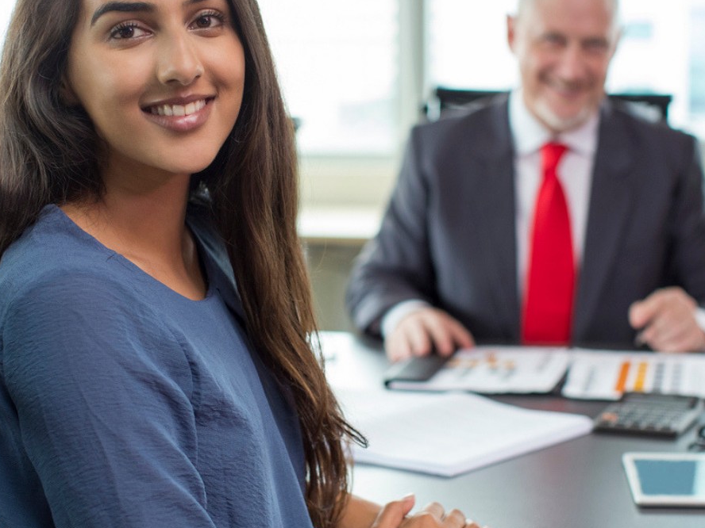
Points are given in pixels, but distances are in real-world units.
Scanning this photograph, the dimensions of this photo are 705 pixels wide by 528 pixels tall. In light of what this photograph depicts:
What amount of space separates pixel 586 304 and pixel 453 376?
0.63 m

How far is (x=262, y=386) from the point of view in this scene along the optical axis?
1.16m

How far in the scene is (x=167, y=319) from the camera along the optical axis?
3.10ft

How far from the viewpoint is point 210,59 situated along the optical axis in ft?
3.44

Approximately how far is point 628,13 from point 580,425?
98.6 inches

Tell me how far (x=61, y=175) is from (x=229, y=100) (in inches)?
7.4

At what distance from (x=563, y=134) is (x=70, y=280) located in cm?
168

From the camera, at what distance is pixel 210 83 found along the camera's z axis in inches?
41.8

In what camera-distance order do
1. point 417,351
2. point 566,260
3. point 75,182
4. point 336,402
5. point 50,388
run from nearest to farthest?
point 50,388, point 75,182, point 336,402, point 417,351, point 566,260

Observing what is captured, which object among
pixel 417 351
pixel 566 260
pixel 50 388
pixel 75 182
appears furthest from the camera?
pixel 566 260

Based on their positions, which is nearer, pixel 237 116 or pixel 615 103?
pixel 237 116

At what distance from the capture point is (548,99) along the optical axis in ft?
7.71

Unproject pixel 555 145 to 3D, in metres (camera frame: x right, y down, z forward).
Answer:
(0.44, -0.26, 2.35)

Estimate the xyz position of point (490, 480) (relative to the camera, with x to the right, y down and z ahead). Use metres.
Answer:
(0.16, 0.25, 1.29)

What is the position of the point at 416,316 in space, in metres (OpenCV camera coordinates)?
(0.11, 0.09, 1.91)

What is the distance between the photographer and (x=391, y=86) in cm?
391

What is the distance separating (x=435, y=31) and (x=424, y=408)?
256 cm

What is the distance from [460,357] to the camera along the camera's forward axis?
6.02 feet

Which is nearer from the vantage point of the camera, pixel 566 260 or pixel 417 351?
pixel 417 351

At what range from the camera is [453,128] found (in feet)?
8.04

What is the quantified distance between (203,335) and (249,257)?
203 mm

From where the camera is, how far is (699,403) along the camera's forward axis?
61.2 inches

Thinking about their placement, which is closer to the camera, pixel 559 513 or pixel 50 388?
pixel 50 388
